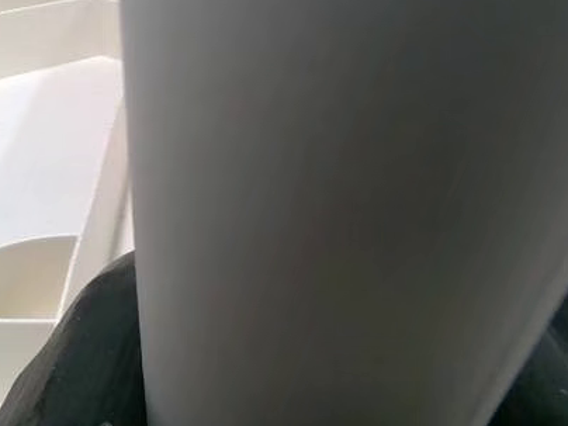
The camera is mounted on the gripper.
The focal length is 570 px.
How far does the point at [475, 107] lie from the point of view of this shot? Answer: roughly 4.9 centimeters
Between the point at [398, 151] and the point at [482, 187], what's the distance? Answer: roughly 0.9 centimeters
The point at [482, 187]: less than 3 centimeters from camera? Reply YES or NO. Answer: NO
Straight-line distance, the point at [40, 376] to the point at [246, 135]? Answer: roughly 3.4 centimeters
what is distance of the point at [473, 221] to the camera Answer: roughly 5.4 centimeters
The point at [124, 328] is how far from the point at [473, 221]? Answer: roughly 3.8 centimeters
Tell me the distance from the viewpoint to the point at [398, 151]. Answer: roughly 5.0 centimeters
